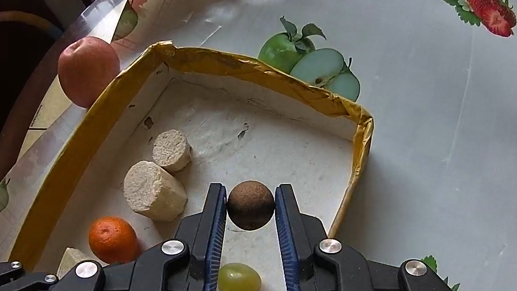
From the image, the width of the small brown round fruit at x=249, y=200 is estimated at 2 cm.
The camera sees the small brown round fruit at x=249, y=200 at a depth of 12 cm.
